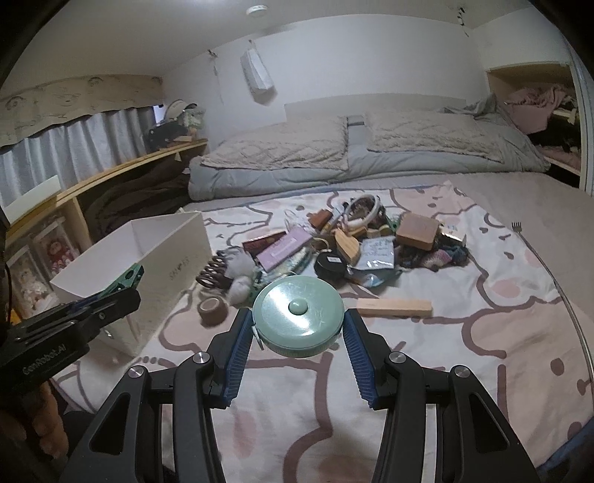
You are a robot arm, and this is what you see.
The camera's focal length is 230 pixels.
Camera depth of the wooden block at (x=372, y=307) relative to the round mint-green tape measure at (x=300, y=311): farther.
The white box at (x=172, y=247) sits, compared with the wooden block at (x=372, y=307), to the left in the photo.
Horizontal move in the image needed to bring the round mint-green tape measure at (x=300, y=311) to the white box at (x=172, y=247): left.
